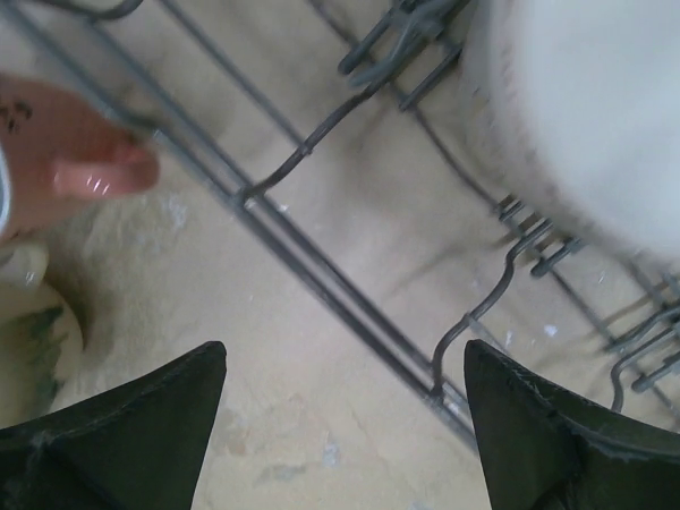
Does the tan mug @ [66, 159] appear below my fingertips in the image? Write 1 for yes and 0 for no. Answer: 0
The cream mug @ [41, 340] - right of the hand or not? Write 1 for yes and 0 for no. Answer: 0
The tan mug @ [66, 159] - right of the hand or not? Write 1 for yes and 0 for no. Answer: 0
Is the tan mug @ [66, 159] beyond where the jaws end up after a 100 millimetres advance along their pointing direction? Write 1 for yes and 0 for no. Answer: 0
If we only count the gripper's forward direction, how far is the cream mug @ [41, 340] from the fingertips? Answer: approximately 0.04 metres
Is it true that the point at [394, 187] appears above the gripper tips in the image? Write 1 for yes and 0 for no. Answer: 1
